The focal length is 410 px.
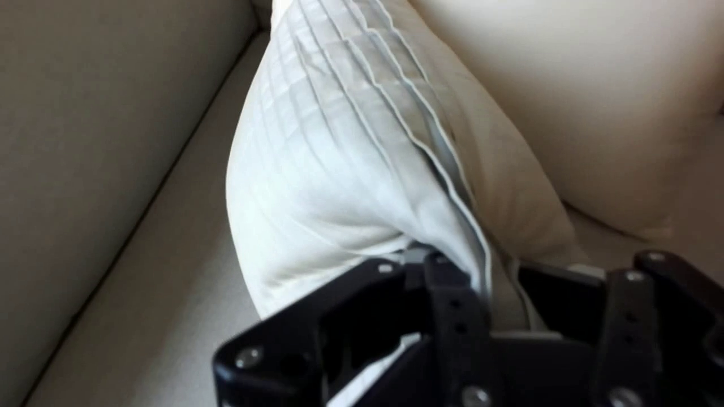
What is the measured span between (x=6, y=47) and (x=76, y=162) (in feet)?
0.396

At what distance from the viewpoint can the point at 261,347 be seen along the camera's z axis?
0.088 metres

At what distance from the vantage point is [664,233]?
0.384 metres

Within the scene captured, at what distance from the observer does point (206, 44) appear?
0.544 meters

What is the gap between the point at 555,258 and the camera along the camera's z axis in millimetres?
156

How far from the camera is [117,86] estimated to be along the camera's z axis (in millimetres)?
452

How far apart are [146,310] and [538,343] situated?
0.473 metres

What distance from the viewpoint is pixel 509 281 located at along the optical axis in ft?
0.378

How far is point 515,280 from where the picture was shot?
117 millimetres

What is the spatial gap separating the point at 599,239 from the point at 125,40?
1.716 ft

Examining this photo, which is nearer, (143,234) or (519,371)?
(519,371)

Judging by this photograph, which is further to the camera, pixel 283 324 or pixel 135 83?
pixel 135 83

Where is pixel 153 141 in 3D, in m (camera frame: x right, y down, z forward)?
(-0.260, -0.077, 0.511)

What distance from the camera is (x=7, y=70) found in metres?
0.362

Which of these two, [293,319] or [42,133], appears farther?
[42,133]

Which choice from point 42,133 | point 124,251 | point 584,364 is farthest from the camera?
point 124,251

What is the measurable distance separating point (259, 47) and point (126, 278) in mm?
347

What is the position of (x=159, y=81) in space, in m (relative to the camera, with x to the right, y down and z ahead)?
(-0.245, -0.147, 0.495)

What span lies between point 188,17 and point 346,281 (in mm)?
513

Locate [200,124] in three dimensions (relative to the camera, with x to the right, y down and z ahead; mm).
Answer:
(-221, -106, 556)

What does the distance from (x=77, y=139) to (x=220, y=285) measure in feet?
0.691

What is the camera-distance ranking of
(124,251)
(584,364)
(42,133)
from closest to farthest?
(584,364) → (42,133) → (124,251)

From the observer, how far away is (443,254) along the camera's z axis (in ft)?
0.417
